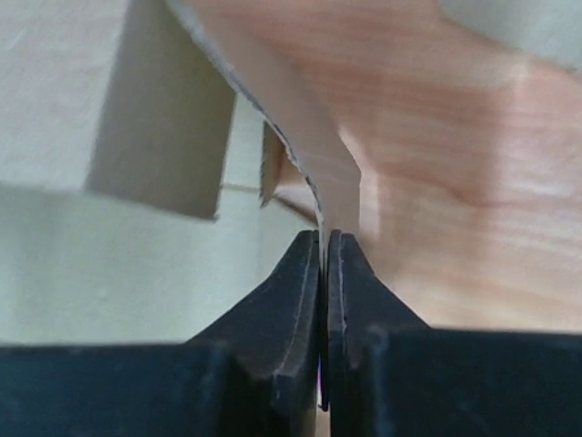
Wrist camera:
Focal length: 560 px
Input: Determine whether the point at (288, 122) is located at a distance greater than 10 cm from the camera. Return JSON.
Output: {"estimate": true}
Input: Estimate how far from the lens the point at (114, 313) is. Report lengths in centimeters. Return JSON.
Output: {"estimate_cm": 25.4}
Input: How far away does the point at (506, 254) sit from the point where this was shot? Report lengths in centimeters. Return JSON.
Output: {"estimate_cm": 19.5}
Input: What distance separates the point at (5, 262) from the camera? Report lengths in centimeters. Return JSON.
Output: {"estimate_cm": 26.8}
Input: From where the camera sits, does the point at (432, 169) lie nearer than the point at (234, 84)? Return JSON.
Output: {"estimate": false}
